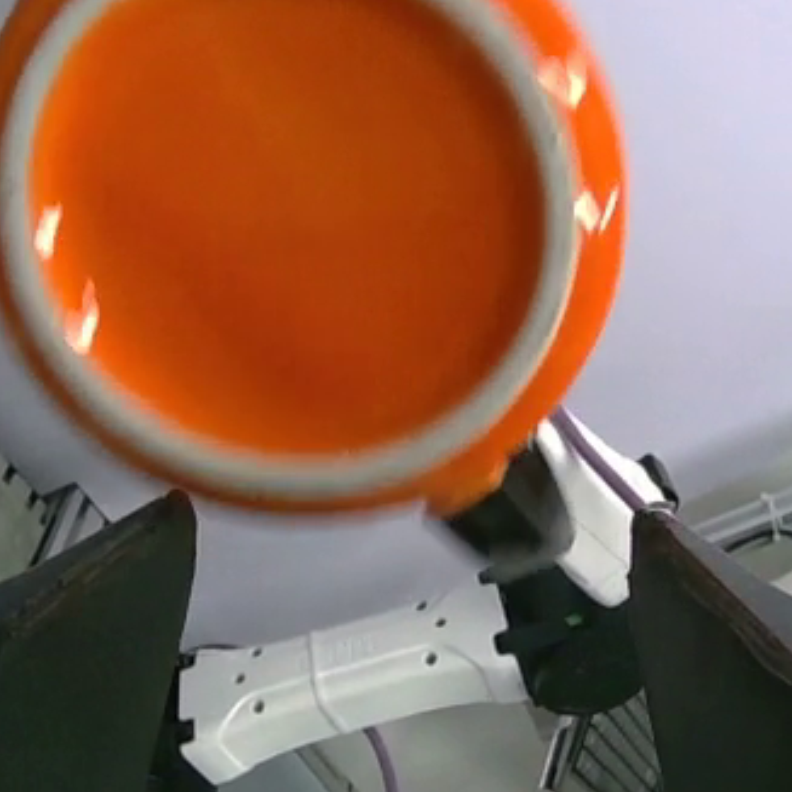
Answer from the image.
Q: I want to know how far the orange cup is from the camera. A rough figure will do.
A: 12 cm.
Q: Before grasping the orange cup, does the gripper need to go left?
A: Yes.
